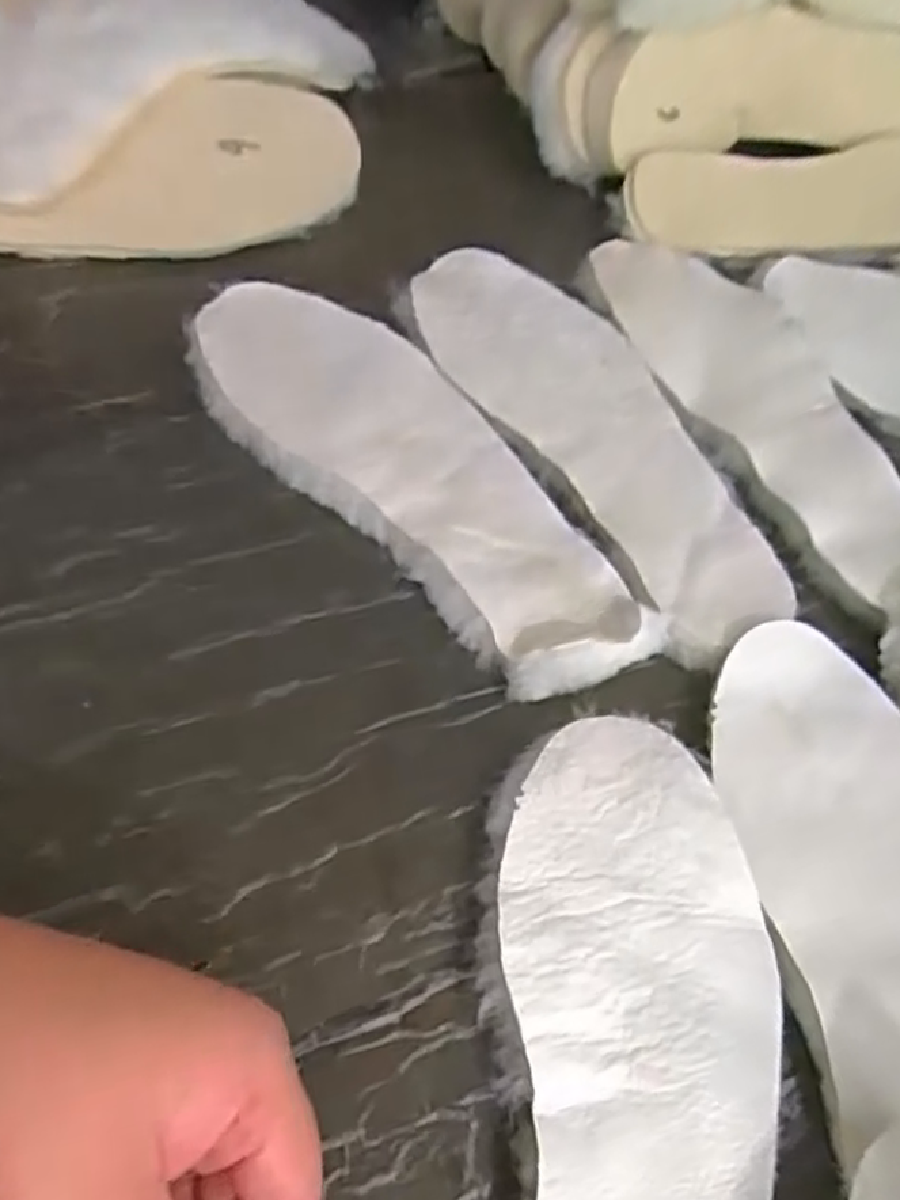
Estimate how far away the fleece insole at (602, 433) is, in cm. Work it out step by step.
Edges: (454, 250), (753, 627)
Actual span ≈ 23.4 cm
Apparent span = √((753 − 454)² + (627 − 250)²) = 481 px
Focal length ≈ 930 px
Distance from the camera = focal length × actual span ÷ apparent span = 930 × 23.4 ÷ 481 = 45.2 cm
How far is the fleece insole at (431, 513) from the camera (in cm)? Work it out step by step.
Edges: (218, 294), (623, 671)
Actual span ≈ 25.4 cm
Apparent span = √((623 − 218)² + (671 − 294)²) = 553 px
Distance from the camera = focal length × actual span ÷ apparent span = 930 × 25.4 ÷ 553 = 42.7 cm
